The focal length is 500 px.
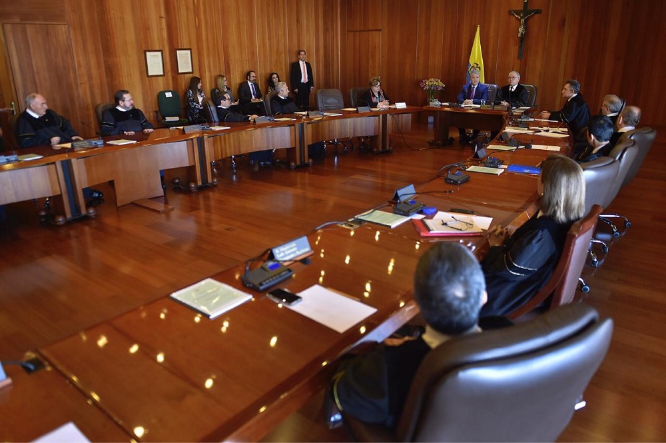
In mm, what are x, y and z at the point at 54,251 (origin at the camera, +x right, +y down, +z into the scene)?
(-2144, 231, 3832)

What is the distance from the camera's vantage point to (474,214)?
2.60 meters

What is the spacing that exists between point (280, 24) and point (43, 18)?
4.17 metres

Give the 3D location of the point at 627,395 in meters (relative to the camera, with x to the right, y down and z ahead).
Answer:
(1.30, 0.77, 2.20)

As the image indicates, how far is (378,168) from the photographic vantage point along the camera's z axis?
638 cm

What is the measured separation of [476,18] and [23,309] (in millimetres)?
8917

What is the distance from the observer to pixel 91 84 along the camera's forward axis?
6.86m

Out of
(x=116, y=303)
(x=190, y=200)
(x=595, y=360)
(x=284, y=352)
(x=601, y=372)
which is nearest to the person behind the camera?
(x=595, y=360)

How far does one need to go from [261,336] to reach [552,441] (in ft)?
2.74

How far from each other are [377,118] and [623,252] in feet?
13.6

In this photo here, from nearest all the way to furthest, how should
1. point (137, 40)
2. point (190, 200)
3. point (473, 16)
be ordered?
point (190, 200)
point (137, 40)
point (473, 16)

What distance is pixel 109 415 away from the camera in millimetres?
1175

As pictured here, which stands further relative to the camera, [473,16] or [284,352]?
[473,16]

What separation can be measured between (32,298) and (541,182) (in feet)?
9.93

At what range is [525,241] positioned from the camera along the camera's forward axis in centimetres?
209

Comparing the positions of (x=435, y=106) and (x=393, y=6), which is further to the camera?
(x=393, y=6)

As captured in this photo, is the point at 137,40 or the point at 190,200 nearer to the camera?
the point at 190,200

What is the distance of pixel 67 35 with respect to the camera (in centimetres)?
650

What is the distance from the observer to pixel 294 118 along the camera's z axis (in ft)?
21.1

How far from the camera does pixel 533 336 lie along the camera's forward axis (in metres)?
1.01

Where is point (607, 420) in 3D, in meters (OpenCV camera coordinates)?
(1.13, 0.82, 2.05)

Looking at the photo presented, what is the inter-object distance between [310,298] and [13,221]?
4045 millimetres

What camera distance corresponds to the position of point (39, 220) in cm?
454
